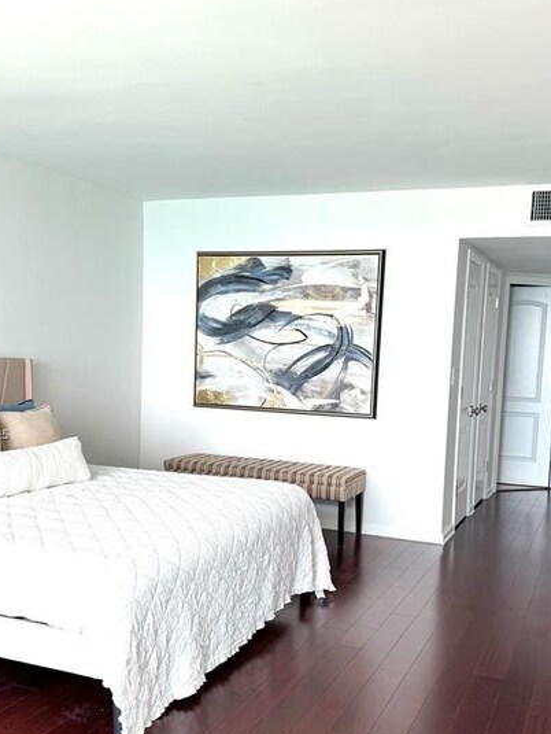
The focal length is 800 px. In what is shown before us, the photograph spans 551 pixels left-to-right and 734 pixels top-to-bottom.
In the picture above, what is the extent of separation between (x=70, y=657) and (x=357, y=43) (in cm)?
240

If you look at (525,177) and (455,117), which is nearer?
(455,117)

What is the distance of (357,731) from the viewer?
2.78m

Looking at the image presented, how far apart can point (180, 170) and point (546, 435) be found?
4.79 meters

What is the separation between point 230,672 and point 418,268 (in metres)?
3.37

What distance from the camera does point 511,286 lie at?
26.7 feet

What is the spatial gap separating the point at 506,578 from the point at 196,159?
3.17 metres

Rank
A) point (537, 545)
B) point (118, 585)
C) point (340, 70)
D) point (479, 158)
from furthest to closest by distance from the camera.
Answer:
point (537, 545) > point (479, 158) > point (340, 70) > point (118, 585)

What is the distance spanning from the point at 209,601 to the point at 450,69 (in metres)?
2.28

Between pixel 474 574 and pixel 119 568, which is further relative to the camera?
pixel 474 574

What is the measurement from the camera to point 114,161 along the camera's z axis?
5.09 metres

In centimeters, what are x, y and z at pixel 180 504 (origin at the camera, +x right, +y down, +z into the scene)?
(-46, 66, 383)

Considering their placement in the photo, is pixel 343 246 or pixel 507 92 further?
pixel 343 246

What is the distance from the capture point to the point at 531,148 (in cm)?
439

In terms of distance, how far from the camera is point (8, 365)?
5.00 meters

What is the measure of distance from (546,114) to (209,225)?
316cm

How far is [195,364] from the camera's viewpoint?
6481 millimetres

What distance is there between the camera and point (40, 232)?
211 inches

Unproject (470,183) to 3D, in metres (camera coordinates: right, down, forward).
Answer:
(1.28, -1.19, 5.38)

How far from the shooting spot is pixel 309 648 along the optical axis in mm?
3579

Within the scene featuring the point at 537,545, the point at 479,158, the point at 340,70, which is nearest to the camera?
the point at 340,70

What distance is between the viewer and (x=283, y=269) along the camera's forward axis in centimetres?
614

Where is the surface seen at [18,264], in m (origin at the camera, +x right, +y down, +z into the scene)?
(-1.64, -0.65, 5.17)
